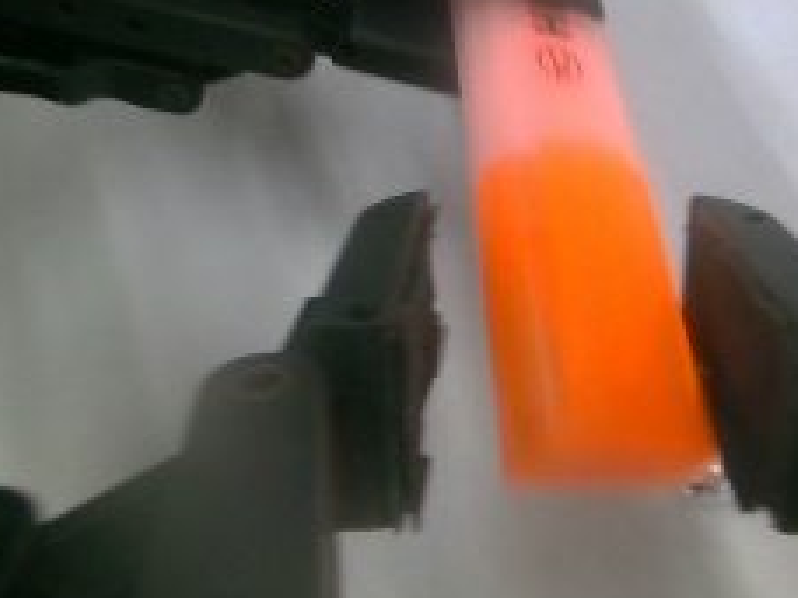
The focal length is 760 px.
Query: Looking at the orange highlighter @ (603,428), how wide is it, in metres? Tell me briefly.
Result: For the orange highlighter @ (603,428), the width is 0.021m.
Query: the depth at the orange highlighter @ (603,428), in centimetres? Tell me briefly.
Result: The orange highlighter @ (603,428) is at a depth of 7.8cm.
